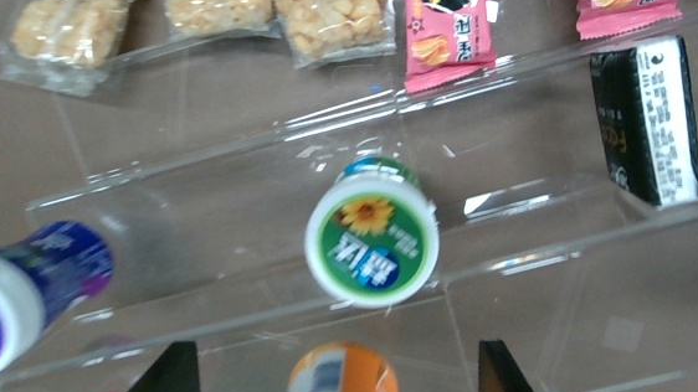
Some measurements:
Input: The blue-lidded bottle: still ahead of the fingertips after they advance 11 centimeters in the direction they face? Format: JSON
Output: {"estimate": false}
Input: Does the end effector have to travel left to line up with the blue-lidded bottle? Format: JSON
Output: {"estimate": true}
